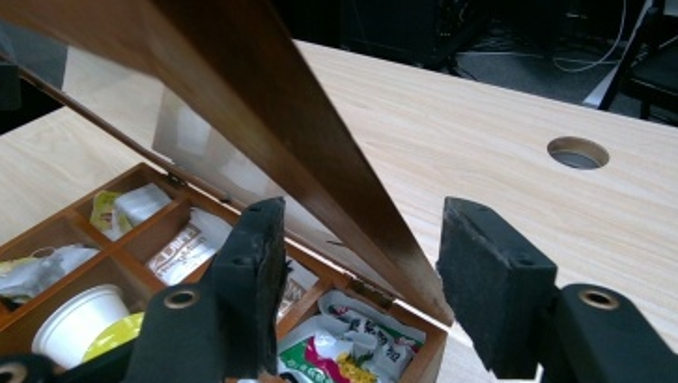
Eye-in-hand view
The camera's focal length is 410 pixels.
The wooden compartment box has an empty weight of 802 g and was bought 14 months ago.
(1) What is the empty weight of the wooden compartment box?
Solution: 802 g
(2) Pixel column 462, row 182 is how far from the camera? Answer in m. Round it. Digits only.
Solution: 0.35
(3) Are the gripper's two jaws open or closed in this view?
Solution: Open
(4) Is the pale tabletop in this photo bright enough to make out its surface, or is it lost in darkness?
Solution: It is bright enough to make out its surface clearly.
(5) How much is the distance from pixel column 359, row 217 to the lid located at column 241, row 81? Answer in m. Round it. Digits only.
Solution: 0.04
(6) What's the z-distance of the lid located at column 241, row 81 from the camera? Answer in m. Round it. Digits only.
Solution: 0.05
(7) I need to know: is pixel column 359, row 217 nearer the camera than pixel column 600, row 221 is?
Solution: Yes
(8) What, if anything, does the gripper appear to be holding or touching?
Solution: It isn't clearly gripping anything, though the edge of the box's raised lid is between its jaws.
